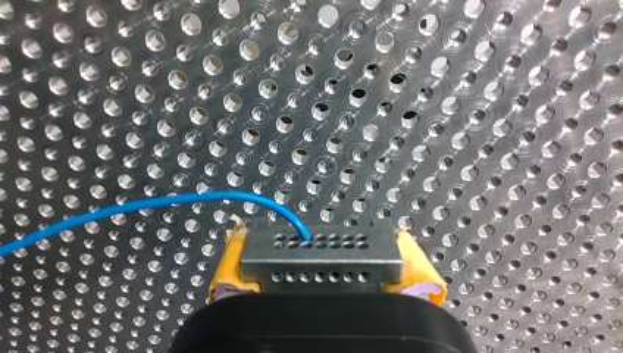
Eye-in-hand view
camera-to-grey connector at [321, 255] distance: 11.3 centimetres
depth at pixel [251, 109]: 22.4 centimetres
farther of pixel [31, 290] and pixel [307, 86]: pixel [31, 290]
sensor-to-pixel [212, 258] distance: 27.9 centimetres
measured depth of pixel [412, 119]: 22.1 centimetres
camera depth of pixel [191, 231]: 26.9 centimetres
